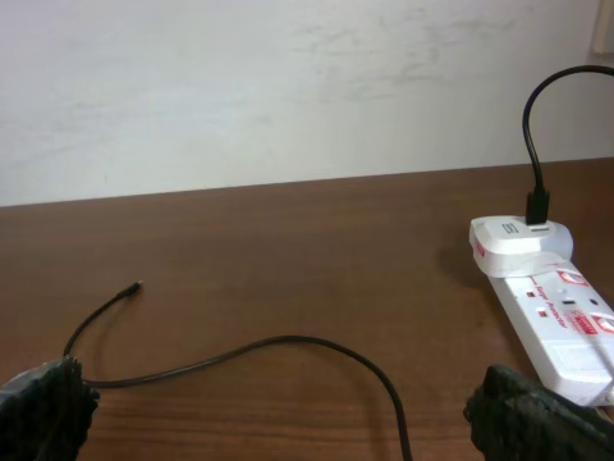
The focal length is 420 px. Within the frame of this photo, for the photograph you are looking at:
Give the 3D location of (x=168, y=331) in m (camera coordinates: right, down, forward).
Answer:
(-0.125, 0.090, 0.367)

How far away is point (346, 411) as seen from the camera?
0.923ft

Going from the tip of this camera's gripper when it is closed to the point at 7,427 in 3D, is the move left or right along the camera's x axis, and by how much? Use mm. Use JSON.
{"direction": "left", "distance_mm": 45}

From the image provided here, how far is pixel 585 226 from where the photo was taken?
0.455 meters

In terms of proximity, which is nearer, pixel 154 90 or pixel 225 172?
pixel 154 90

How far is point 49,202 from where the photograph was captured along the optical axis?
0.661 m

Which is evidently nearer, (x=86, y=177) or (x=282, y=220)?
(x=282, y=220)

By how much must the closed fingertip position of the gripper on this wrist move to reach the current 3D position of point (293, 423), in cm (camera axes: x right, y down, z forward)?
(-0.4, 9.4, 18.2)

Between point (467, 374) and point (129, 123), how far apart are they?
0.540 metres

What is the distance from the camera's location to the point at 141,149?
0.612 m

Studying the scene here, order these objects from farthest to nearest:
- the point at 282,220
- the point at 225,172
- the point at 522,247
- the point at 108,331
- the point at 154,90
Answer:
the point at 225,172, the point at 154,90, the point at 282,220, the point at 108,331, the point at 522,247

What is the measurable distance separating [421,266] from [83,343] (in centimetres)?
32.5

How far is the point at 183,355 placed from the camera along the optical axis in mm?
338

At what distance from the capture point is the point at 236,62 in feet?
1.797

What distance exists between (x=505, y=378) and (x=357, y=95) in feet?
1.720

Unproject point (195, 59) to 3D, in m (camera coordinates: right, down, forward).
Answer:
(-0.151, -0.229, 0.547)

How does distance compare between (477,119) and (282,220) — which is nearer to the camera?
(282,220)

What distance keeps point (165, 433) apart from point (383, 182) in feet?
1.432

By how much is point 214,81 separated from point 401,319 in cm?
40.3

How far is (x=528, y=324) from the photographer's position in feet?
0.999

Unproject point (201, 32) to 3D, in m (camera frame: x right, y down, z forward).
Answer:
(-0.138, -0.258, 0.531)

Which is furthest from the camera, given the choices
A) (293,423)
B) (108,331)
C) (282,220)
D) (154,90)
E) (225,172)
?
(225,172)

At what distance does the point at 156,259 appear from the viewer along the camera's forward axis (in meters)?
0.476

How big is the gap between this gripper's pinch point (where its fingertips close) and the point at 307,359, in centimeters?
24.0

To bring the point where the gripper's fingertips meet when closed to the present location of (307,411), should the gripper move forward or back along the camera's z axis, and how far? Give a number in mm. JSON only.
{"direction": "forward", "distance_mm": 189}

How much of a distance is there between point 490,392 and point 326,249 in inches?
14.59

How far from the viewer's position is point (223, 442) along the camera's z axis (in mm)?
268
